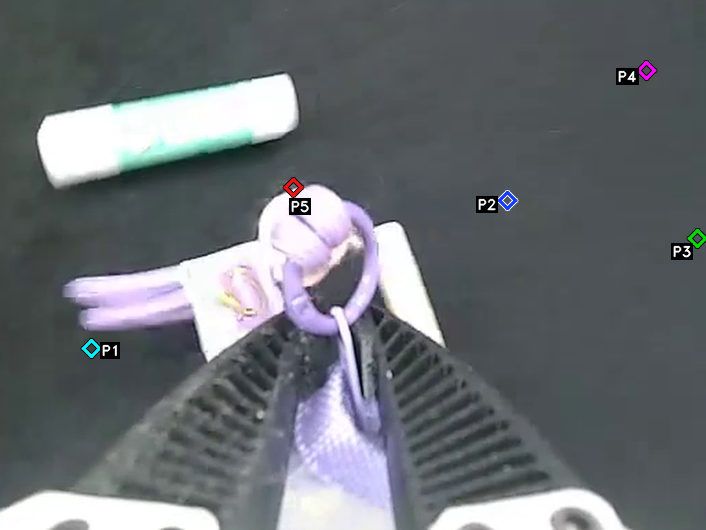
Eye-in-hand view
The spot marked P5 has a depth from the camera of 0.26 m.
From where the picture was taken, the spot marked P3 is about 0.30 m away.
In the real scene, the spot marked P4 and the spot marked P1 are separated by 0.29 m, point to point.
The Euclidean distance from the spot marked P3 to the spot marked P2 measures 0.10 m.
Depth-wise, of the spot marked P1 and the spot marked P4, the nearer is the spot marked P1.
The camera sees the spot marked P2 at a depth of 0.28 m.
